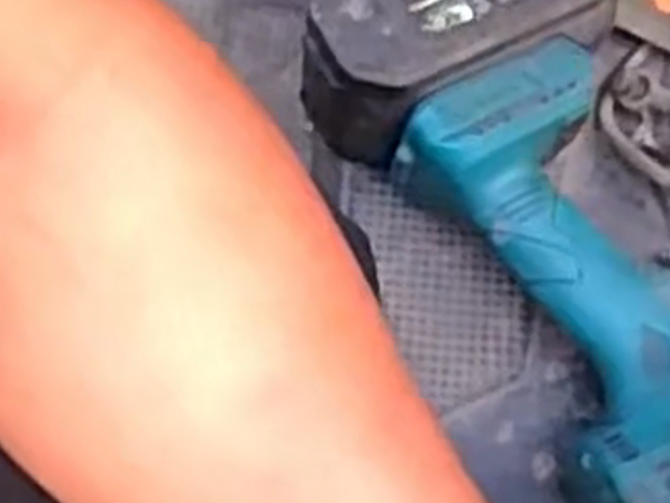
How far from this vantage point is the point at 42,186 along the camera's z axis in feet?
1.092

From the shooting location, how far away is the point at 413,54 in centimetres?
50.5

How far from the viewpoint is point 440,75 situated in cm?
50.5

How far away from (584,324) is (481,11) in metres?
0.126

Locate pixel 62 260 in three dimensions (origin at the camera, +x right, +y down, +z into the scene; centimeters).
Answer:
(-6.7, 0.2, 33.6)

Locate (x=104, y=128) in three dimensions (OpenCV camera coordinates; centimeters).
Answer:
(-5.6, -3.0, 32.7)

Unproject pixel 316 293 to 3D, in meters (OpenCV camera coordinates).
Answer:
(-0.005, 0.011, 0.352)

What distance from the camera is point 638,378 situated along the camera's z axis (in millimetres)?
494

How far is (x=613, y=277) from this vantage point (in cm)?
50.5

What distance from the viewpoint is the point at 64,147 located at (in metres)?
0.329

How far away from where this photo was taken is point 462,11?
0.512m

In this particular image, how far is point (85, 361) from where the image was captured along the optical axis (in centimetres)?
33.9

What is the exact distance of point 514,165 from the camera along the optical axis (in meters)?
0.514
